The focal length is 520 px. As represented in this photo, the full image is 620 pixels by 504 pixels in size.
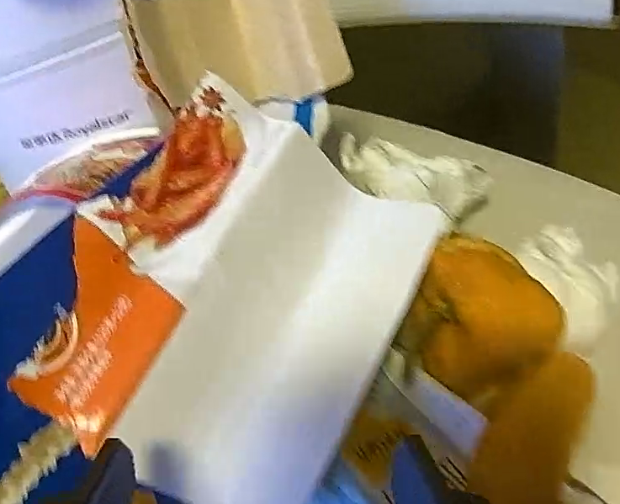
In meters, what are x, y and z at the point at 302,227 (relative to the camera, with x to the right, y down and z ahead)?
(-0.002, -0.008, 0.165)

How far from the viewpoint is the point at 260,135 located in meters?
0.172

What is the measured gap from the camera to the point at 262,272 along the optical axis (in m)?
0.154

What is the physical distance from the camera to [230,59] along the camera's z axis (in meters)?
0.230

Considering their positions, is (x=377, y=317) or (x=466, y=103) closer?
(x=377, y=317)

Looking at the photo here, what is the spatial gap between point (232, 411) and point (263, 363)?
1.6 centimetres

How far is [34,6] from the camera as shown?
0.629 ft

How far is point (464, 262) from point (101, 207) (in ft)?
0.353

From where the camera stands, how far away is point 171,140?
0.158 m

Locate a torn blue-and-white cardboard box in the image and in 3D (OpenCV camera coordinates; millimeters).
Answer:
[140, 345], at (-46, 25, 134)

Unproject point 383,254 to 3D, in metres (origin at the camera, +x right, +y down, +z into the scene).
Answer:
(0.023, 0.001, 0.160)

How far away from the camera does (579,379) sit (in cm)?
14.2

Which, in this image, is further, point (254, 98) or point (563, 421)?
point (254, 98)

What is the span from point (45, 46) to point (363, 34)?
34.6 centimetres

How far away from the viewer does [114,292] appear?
13.9 cm

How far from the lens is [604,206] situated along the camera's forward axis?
244 mm

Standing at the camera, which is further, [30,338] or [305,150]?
[305,150]

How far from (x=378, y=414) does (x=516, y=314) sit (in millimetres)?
50
